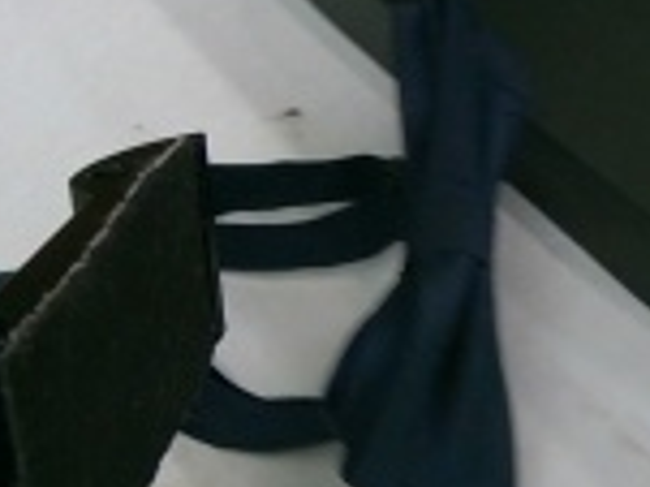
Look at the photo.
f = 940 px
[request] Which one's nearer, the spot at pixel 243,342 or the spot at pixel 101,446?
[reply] the spot at pixel 101,446
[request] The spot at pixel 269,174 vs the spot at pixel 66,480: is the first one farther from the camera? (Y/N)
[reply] Y
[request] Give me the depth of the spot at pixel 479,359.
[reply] 185 mm
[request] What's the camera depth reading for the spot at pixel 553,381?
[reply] 214 mm
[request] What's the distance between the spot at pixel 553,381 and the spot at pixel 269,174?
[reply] 92 mm
